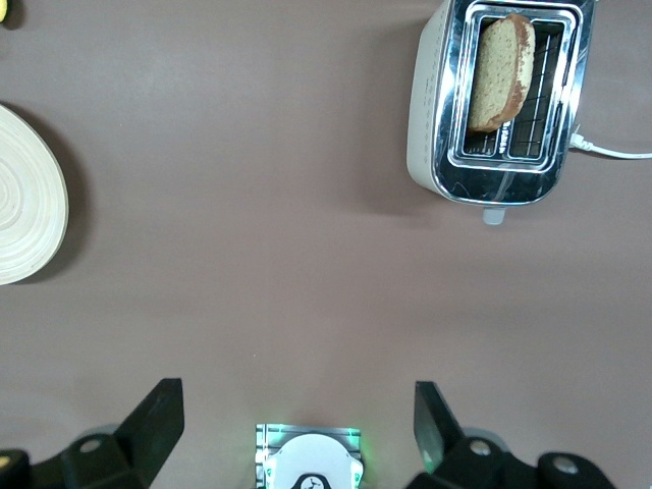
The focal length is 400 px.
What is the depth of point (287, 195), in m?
0.63
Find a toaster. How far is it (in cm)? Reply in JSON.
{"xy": [507, 167], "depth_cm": 43.9}
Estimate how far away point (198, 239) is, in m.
0.65
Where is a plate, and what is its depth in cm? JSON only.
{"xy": [33, 185], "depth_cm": 58.1}
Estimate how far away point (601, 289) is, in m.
0.66
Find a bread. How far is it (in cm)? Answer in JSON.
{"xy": [505, 46], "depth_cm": 38.9}
